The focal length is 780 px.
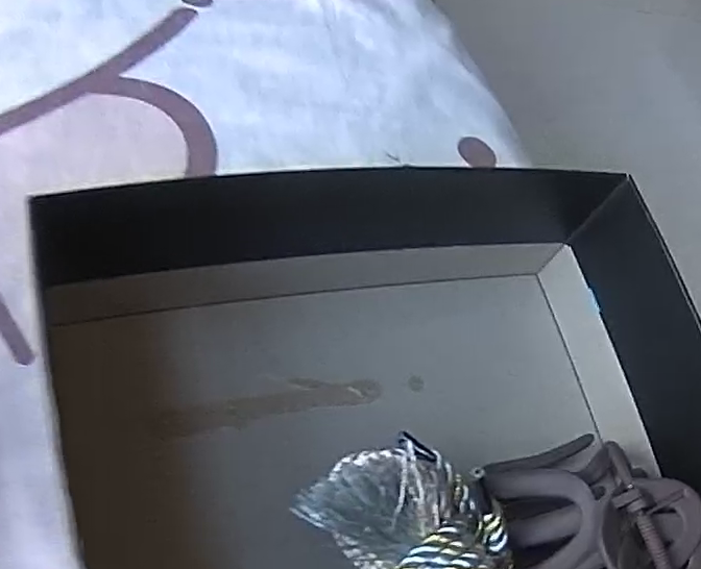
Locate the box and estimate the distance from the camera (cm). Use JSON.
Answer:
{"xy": [669, 319], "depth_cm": 24.5}

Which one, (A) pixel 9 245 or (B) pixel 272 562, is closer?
(B) pixel 272 562

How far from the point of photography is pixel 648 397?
25.5cm

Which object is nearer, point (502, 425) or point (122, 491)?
point (122, 491)

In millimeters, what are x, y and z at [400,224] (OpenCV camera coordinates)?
(16, -19, 250)

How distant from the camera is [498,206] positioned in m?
0.256

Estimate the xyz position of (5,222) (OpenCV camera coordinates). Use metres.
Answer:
(-0.120, -0.026, 0.255)

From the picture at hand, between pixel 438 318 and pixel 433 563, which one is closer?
pixel 433 563

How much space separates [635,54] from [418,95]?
519 mm

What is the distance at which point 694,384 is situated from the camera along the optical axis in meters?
0.235

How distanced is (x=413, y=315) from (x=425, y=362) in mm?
18

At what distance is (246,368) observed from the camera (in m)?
0.250

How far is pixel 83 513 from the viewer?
21.0cm

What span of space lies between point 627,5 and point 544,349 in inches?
26.73

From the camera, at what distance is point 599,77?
715mm

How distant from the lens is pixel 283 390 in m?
0.250

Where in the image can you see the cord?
[431, 557]

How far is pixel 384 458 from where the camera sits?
0.654ft

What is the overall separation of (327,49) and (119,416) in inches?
7.91
